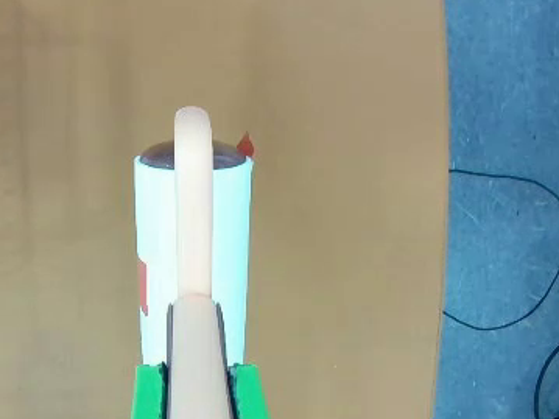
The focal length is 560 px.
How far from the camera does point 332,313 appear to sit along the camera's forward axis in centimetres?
44.5

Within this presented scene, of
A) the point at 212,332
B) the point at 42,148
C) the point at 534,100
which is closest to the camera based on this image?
the point at 212,332

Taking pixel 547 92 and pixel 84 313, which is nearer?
pixel 84 313

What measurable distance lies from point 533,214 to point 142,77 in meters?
1.087

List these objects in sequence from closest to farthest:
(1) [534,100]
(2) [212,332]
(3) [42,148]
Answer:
(2) [212,332], (3) [42,148], (1) [534,100]

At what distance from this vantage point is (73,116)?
0.406 metres

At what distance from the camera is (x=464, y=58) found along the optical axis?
3.862 ft

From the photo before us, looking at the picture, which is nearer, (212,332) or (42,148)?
(212,332)

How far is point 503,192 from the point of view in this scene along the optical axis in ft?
4.008

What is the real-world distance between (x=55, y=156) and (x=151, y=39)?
116 mm

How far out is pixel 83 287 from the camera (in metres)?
0.422

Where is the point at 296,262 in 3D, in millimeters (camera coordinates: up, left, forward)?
(-41, -14, 437)

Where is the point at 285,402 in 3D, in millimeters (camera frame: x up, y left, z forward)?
(-160, -7, 451)

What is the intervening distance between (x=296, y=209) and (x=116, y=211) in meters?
0.138

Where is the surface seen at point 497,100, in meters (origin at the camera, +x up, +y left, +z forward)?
(0.251, -0.493, 1.197)

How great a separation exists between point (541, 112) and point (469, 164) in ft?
0.751

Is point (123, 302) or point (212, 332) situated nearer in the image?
point (212, 332)

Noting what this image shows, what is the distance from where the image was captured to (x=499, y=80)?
3.915 feet

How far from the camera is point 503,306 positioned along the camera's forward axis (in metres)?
1.250

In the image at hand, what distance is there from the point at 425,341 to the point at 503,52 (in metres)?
0.953

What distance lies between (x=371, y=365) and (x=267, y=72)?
0.816ft

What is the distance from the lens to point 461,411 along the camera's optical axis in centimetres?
127.0

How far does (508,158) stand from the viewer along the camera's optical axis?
121.4 centimetres
